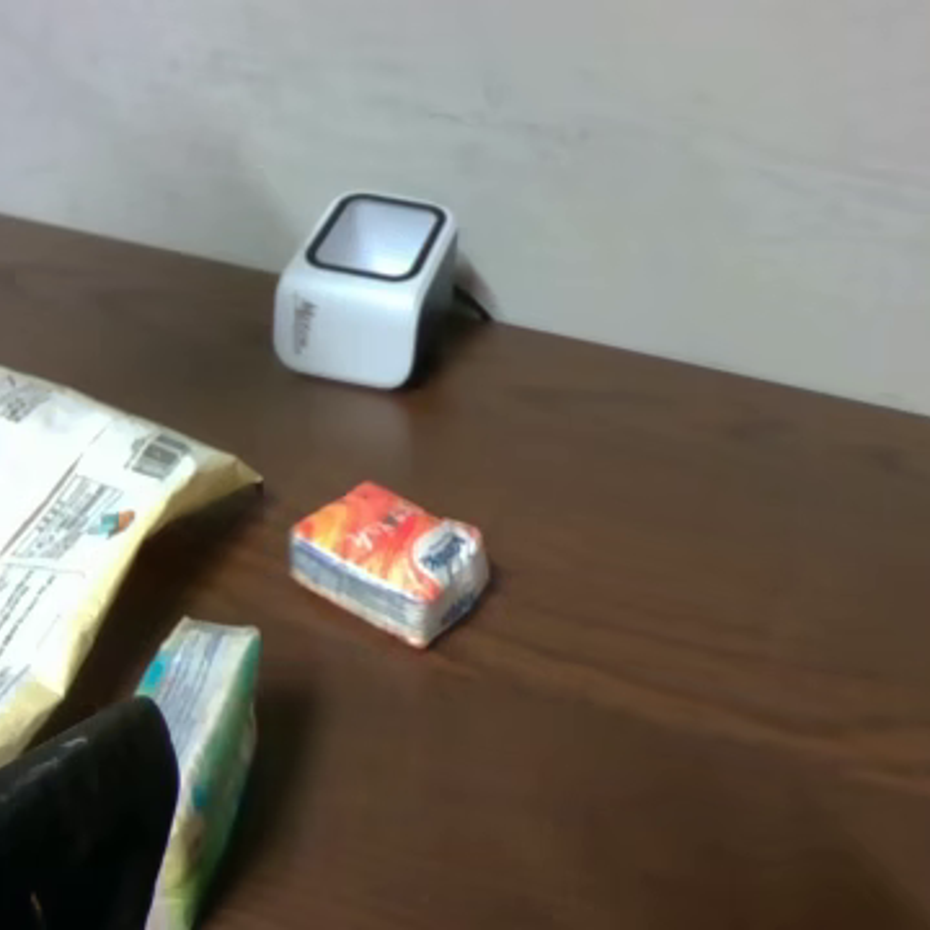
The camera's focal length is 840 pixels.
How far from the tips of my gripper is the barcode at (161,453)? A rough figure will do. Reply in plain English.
Measured at the fingertips, my distance to the barcode at (161,453) is 31 cm.
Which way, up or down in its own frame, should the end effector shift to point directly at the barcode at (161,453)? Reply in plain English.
To aim directly at the barcode at (161,453), the end effector must shift, in its own frame, down.
